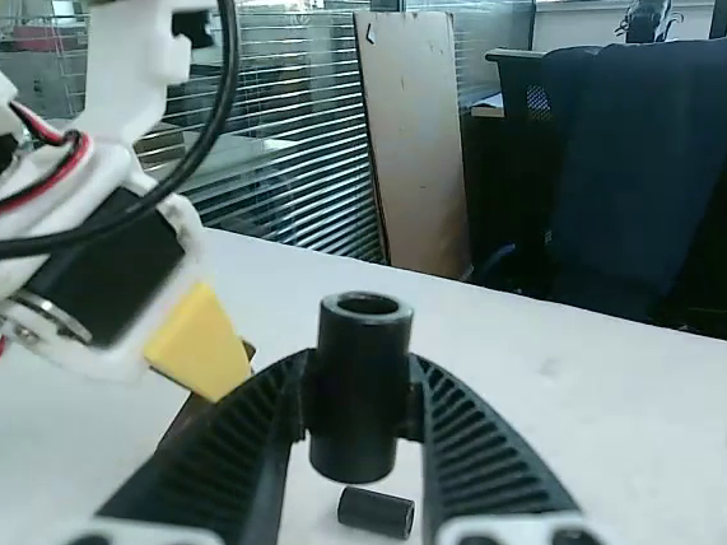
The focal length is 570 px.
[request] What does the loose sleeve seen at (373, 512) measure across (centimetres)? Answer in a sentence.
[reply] The loose sleeve seen at (373, 512) has a width of 1.7 cm.
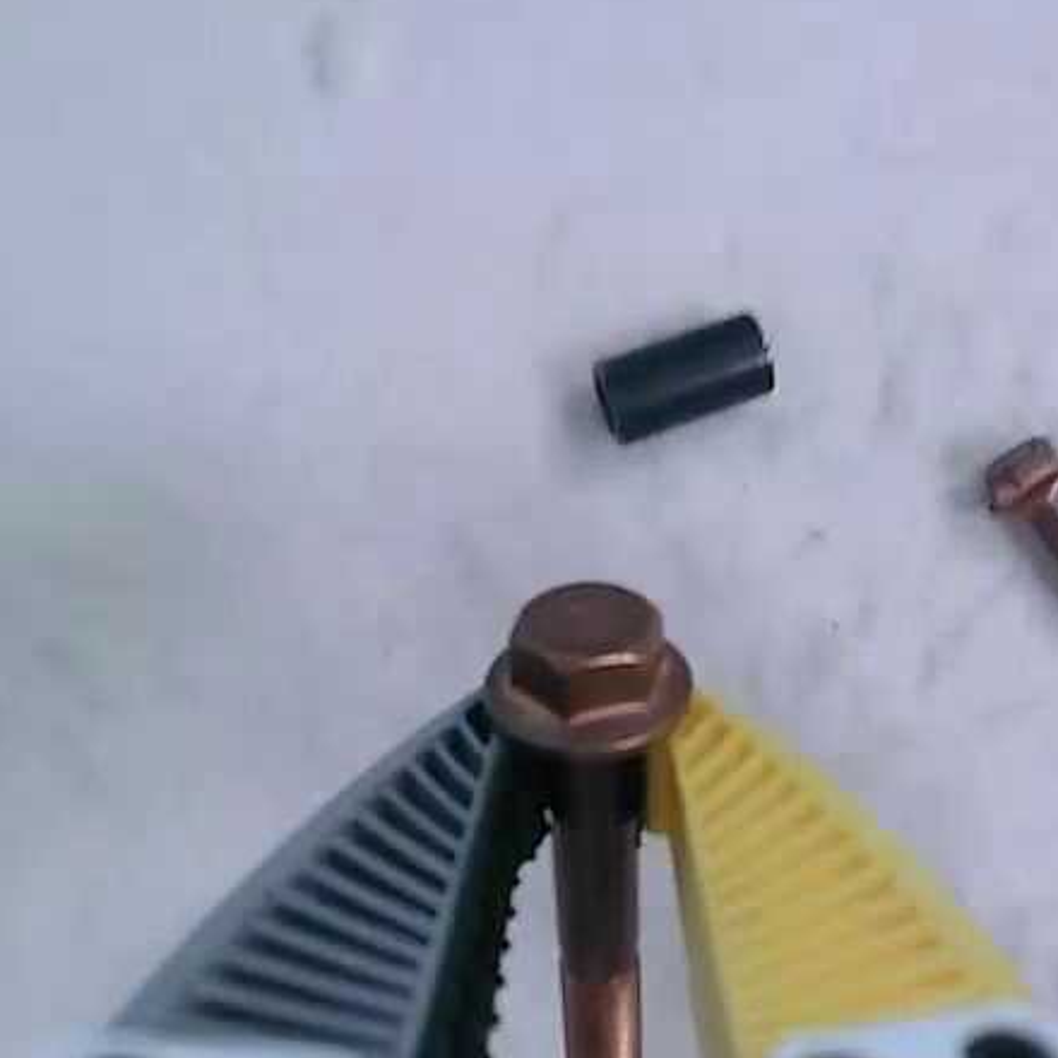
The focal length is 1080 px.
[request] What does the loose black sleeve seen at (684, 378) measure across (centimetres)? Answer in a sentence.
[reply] The loose black sleeve seen at (684, 378) has a width of 1.7 cm.
